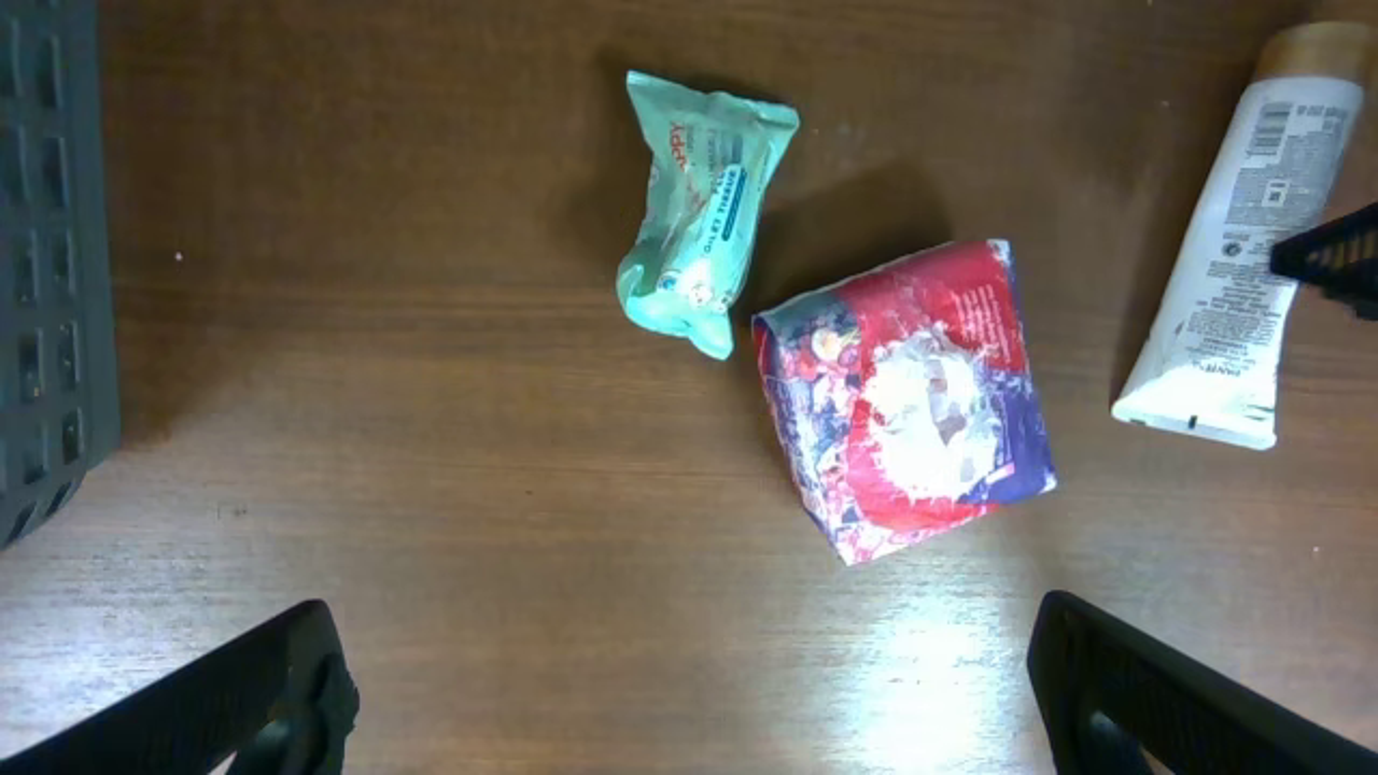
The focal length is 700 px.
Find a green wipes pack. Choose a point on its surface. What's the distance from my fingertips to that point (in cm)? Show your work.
Where the fingertips would meet: pixel (683, 637), depth ≈ 9.5 cm
Green wipes pack: pixel (715, 132), depth ≈ 31.3 cm
Ahead = object depth − fingertip depth = 31.3 − 9.5 = 21.8 cm
Right of the fingertips ≈ 1.2 cm
Down from the fingertips ≈ -14.9 cm
Straight-line distance = √(ahead² + right² + down²) = √(21.8² + 1.2² + (-14.9)²) = 26.4 cm
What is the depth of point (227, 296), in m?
0.34
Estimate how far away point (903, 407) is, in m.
0.33
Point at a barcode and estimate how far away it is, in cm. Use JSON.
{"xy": [1271, 130], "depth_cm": 34.3}
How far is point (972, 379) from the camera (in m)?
0.33
